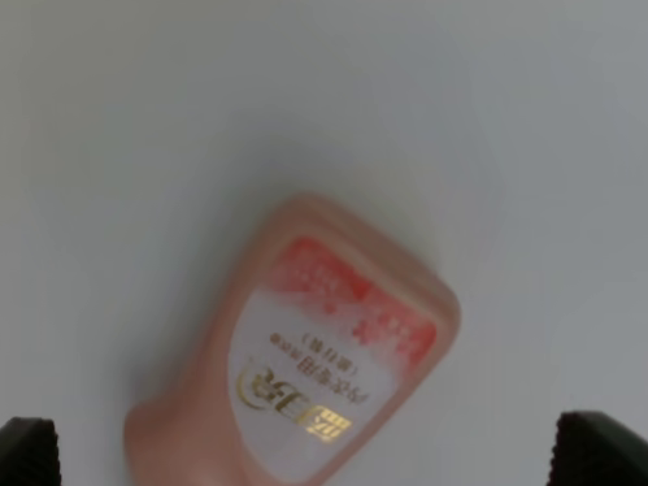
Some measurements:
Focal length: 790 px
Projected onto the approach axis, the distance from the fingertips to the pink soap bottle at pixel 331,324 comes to 2 inches.
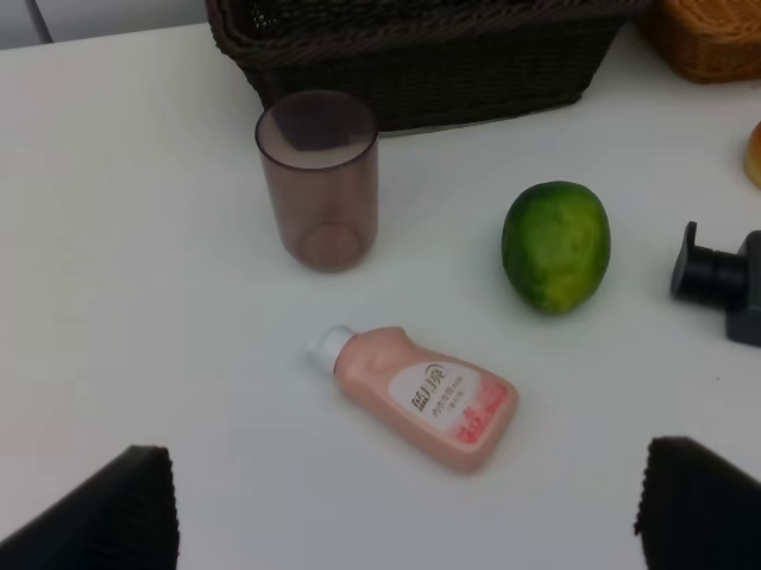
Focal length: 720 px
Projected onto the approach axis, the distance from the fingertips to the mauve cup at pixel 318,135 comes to 13 inches.
